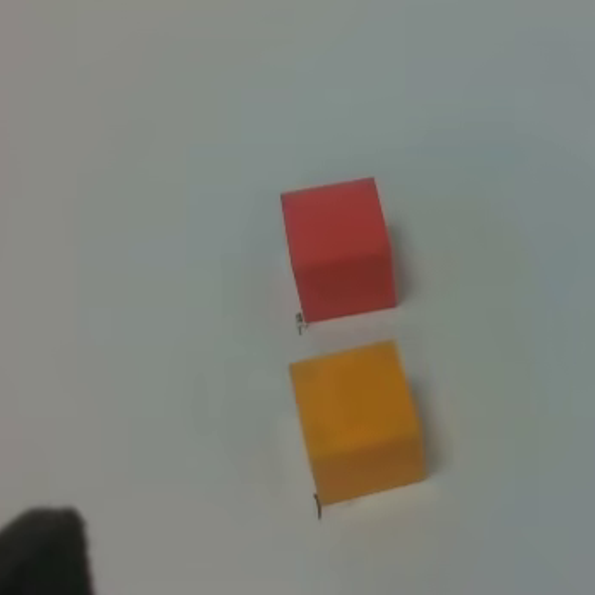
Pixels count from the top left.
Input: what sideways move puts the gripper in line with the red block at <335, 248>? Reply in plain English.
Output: Should be 23 millimeters to the left.
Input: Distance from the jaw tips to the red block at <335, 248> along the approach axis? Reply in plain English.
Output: 291 millimeters from the fingertips.
